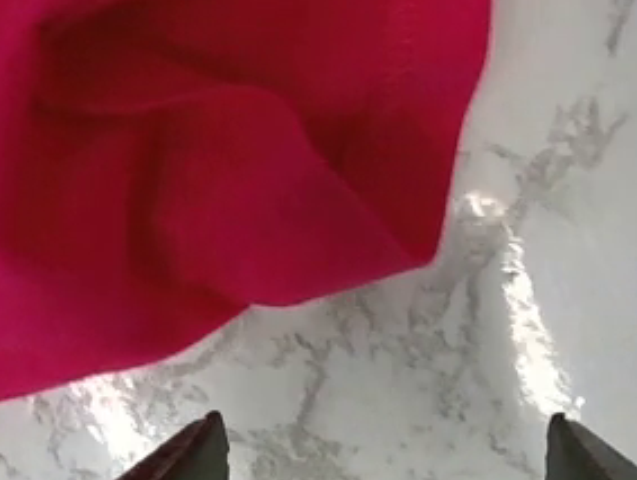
1. Need to know if the spot at <82, 300> is further from the camera than the spot at <368, 359>. Return a boolean.
False
2. Say the depth of the spot at <104, 316>.
~15.8 centimetres.
3. Could you estimate how far the spot at <579, 102> is from the camera?
~17.7 centimetres.
4. Tell me how far into the scene the spot at <563, 116> sits, measured from the camera.
~17.8 centimetres.
